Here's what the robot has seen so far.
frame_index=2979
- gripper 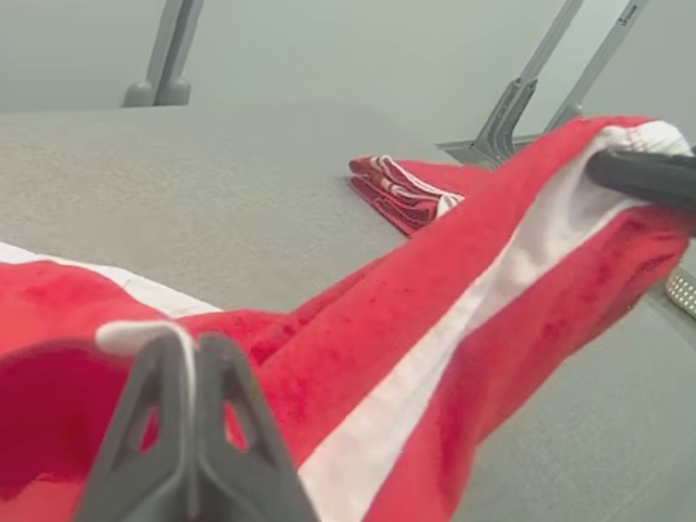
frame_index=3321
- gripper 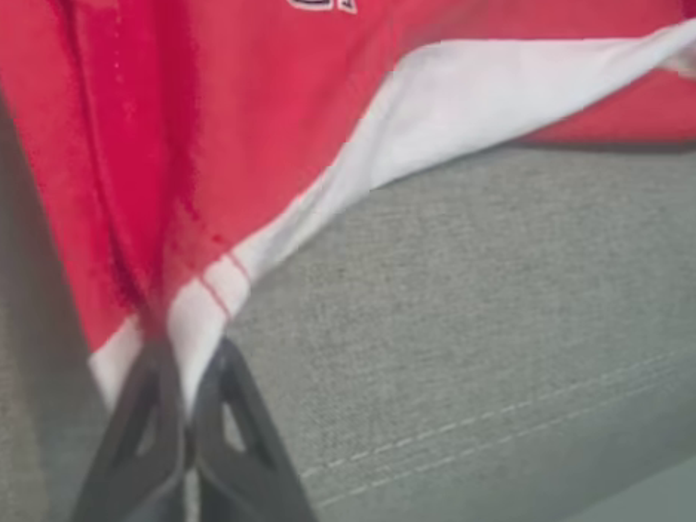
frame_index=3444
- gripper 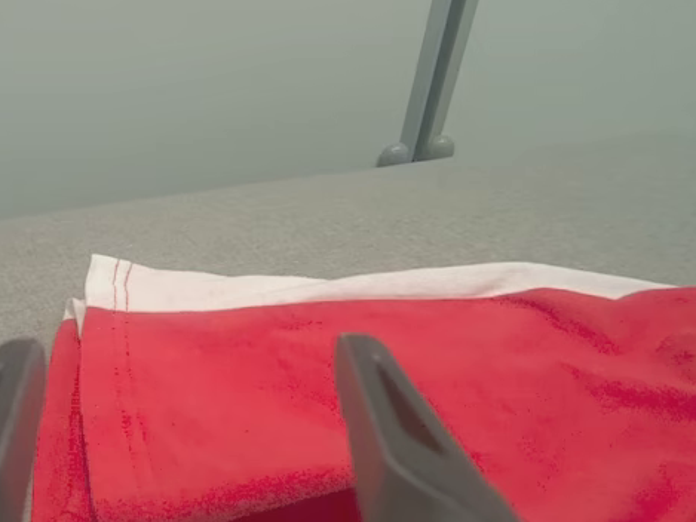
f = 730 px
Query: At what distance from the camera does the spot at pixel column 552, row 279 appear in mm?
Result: 337 mm
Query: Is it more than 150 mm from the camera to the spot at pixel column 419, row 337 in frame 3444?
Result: yes
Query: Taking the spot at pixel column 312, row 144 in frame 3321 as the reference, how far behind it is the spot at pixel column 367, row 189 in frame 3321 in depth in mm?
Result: 25 mm
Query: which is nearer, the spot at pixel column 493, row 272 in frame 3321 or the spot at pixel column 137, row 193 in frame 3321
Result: the spot at pixel column 137, row 193 in frame 3321
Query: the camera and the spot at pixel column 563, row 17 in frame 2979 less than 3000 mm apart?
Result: yes
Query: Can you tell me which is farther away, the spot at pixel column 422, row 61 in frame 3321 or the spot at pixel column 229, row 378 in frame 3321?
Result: the spot at pixel column 422, row 61 in frame 3321
